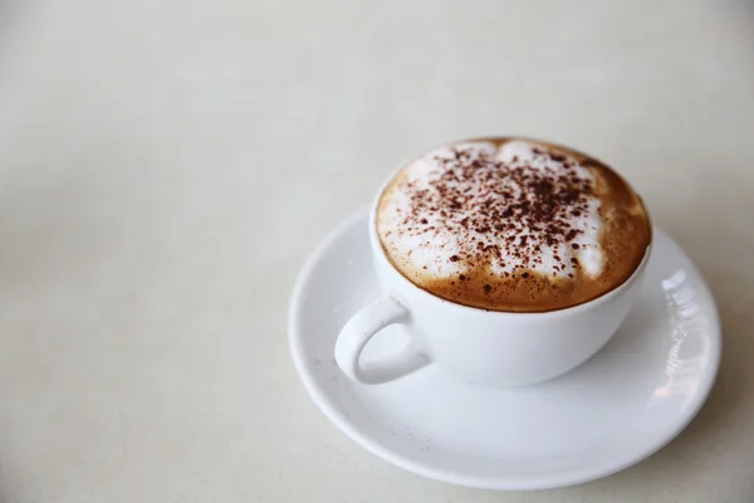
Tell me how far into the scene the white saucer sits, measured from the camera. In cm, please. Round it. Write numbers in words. Forty-three centimetres.
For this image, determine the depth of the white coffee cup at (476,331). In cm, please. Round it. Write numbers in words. Forty centimetres.
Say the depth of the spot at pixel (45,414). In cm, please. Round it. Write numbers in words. Forty-five centimetres.
